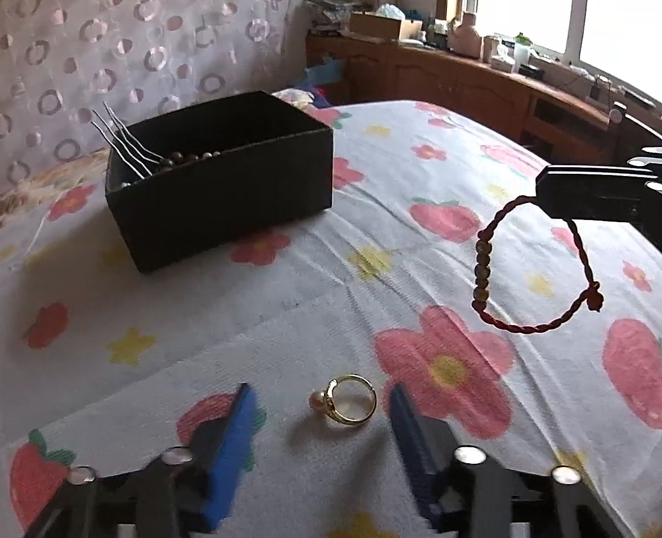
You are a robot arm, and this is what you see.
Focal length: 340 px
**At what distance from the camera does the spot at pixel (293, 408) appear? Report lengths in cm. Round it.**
12

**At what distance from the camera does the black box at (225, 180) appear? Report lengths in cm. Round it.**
16

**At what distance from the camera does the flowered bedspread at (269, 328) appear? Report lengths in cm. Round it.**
15

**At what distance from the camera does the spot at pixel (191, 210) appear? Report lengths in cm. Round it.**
16

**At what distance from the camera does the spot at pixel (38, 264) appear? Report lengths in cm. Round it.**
18

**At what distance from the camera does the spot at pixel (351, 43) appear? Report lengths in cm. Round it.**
156

